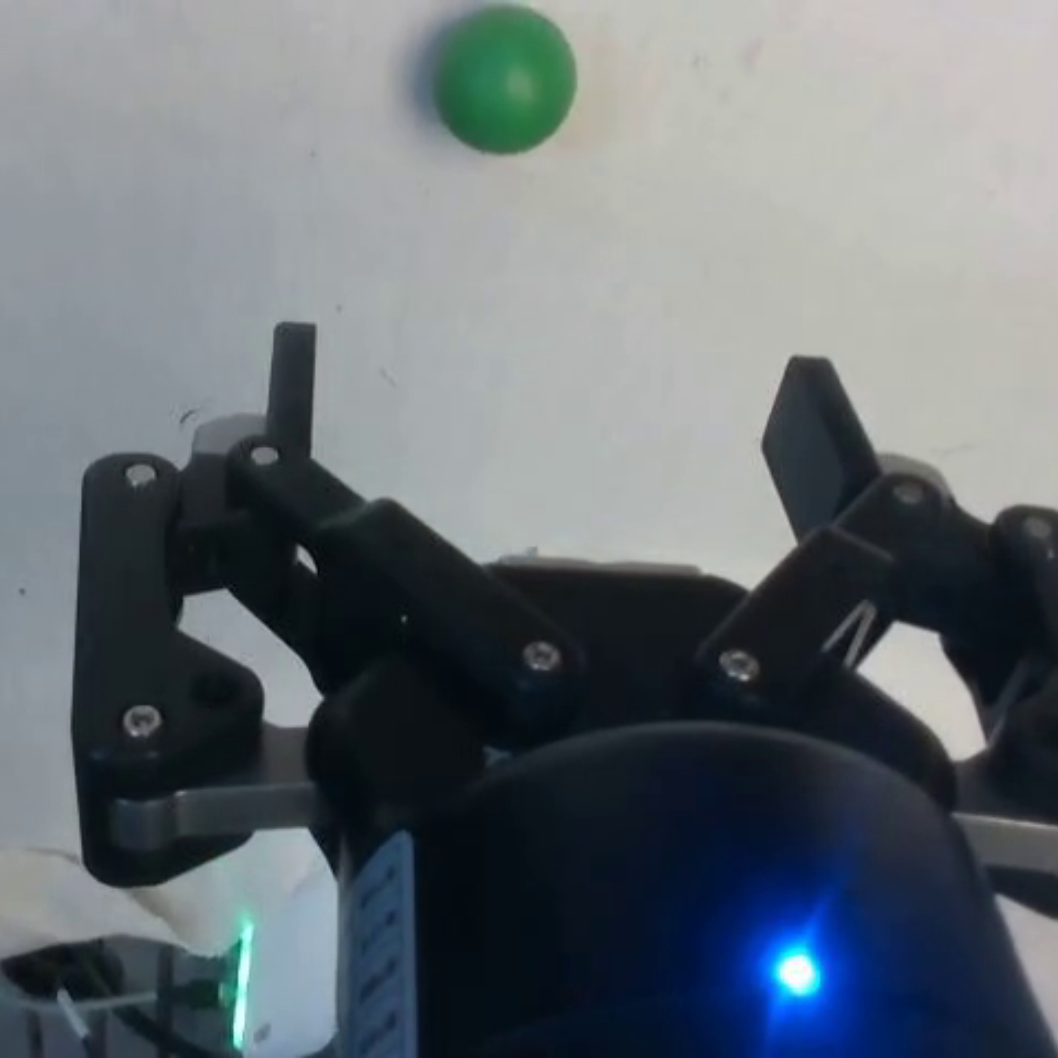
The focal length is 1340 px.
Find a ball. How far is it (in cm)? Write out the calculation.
Pixel: (503, 76)
Endpoints: (435, 112), (569, 45)
Size in pixels = sqrt((569 - 435)**2 + (112 - 45)**2) = 150 px
Actual size ~ 4.4 cm
Depth = focal length * actual size / size in pixels = 1340 * 4.4 / 150 = 39.3 cm
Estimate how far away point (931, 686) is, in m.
0.615
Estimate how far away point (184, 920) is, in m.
0.725
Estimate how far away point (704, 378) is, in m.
0.510
